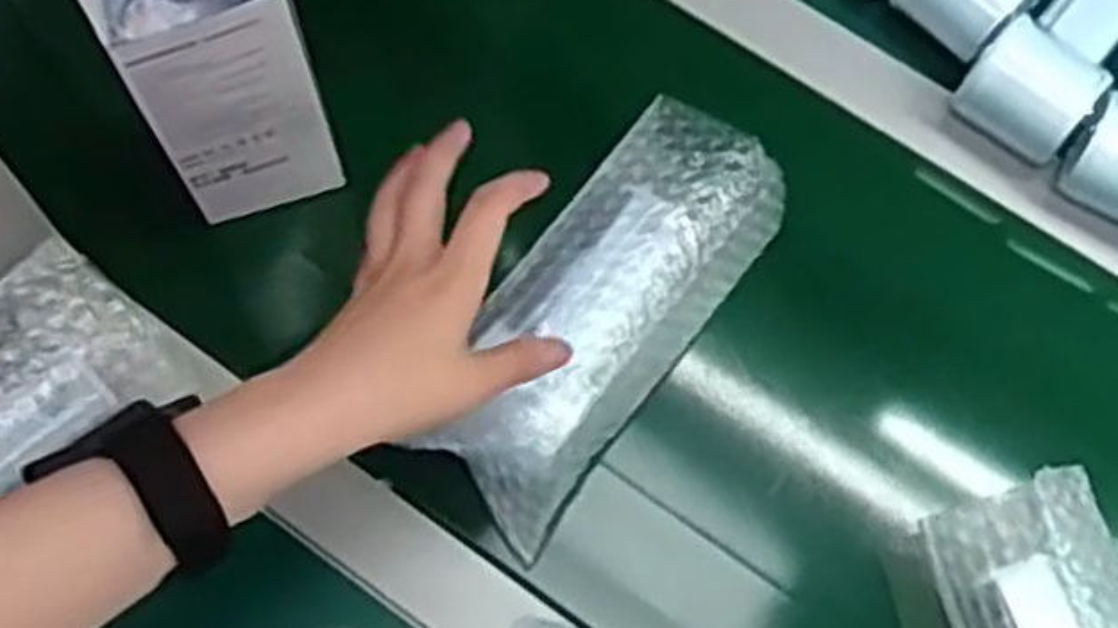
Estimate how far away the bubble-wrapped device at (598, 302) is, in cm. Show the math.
Endpoints: (754, 137), (483, 502)
Real span: about 21.0 cm
Span in pixels = sqrt((754 - 483)^2 + (502 - 137)^2) = 455 px
Focal length: about 1240 px
Depth = focal length * real span / span in pixels = 1240 * 21.0 / 455 = 57.2 cm
